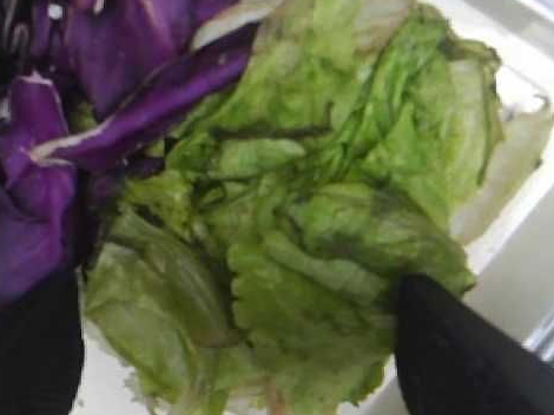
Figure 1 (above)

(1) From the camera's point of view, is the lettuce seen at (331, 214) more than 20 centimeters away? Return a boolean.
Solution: False
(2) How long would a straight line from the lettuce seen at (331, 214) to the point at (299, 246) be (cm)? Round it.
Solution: 1
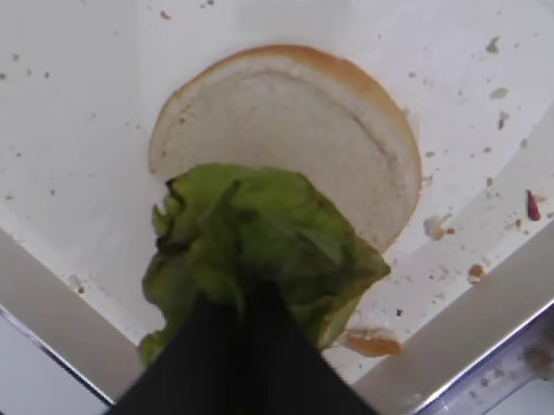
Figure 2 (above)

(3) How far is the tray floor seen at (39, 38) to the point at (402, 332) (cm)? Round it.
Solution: 17
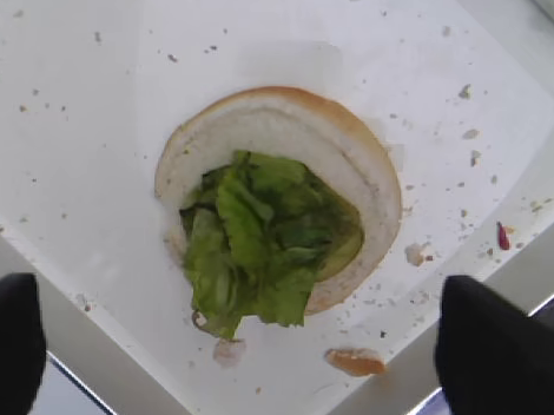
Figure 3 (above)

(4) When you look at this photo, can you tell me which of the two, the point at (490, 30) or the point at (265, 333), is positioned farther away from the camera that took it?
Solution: point at (265, 333)
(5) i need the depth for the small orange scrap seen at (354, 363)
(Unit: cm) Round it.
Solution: 25
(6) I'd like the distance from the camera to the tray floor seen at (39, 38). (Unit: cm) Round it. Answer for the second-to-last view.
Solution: 20
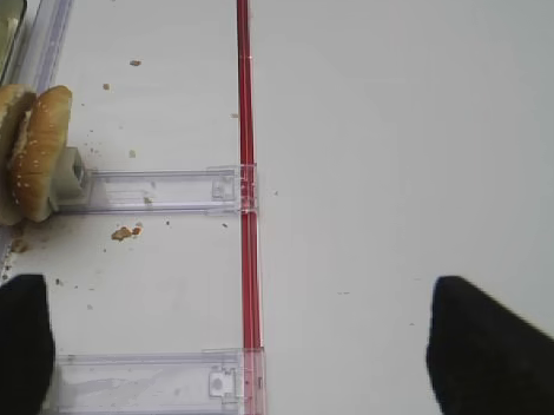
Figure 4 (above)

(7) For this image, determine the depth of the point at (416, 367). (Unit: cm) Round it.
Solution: 35
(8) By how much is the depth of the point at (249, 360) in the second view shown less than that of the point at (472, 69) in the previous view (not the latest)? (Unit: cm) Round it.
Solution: 12
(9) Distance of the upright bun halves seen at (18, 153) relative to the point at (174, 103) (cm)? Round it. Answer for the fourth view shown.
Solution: 15
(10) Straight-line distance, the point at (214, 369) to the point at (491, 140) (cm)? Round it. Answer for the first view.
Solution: 8
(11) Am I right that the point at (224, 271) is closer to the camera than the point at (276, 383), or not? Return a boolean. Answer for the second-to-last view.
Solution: True
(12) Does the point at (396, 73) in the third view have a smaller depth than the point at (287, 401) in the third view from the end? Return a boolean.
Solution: False
